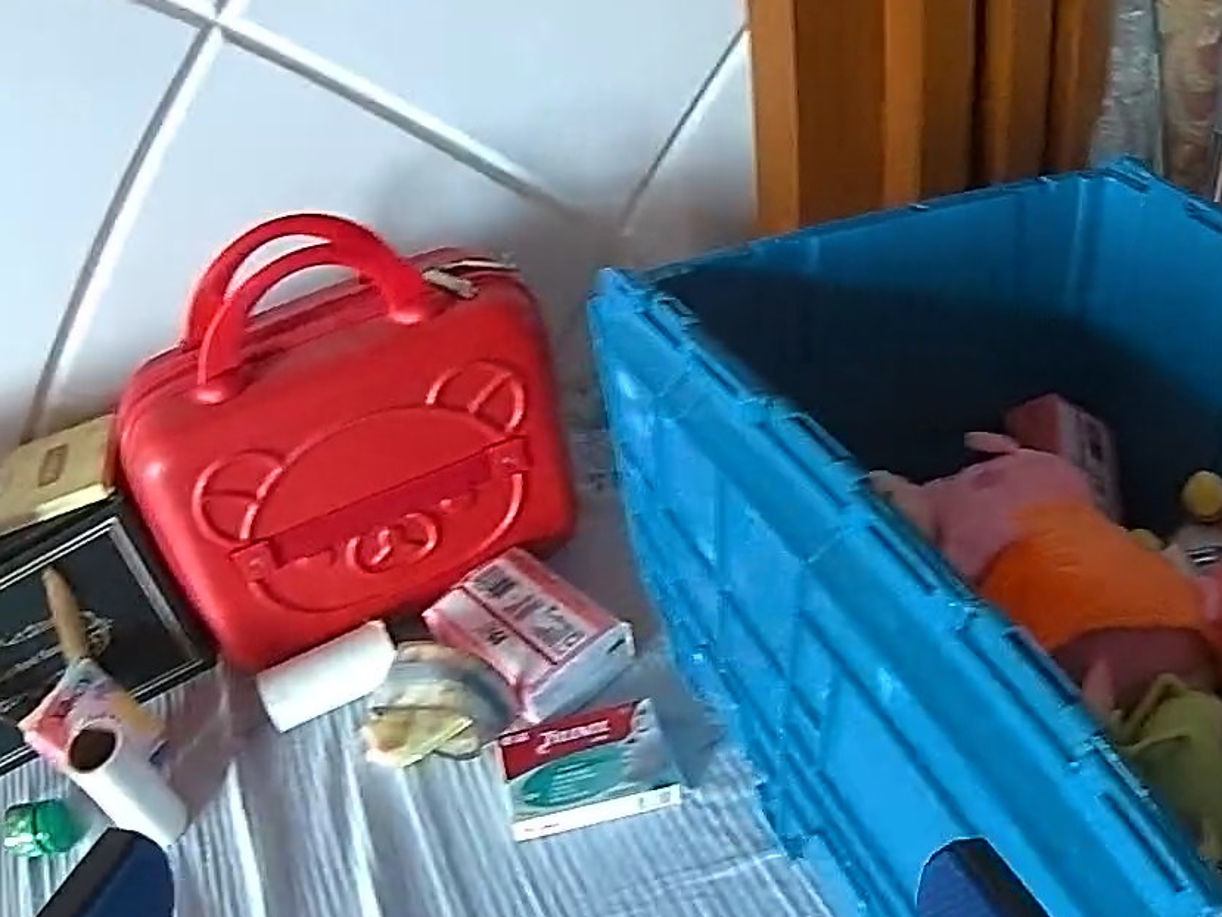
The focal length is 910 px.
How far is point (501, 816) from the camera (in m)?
0.57
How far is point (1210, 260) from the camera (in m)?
0.43
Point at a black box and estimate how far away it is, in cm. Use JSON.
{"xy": [8, 652], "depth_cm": 58.9}
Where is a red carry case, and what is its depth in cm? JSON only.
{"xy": [348, 469], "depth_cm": 57.6}
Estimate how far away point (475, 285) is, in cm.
58.0
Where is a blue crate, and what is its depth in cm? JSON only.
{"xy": [774, 555], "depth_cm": 32.2}
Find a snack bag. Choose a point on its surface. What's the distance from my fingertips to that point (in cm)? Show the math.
Where the fingertips would meet: at (536, 816), depth ~ 13.1 cm
Snack bag: at (423, 711), depth ~ 59.8 cm
Ahead = object depth - fingertip depth = 59.8 - 13.1 = 46.7 cm
Right of the fingertips ~ -7.6 cm
Down from the fingertips ~ 5.2 cm
Straight-line distance = sqrt(ahead**2 + right**2 + down**2) = sqrt(46.7**2 + (-7.6)**2 + 5.2**2) = 47.6 cm
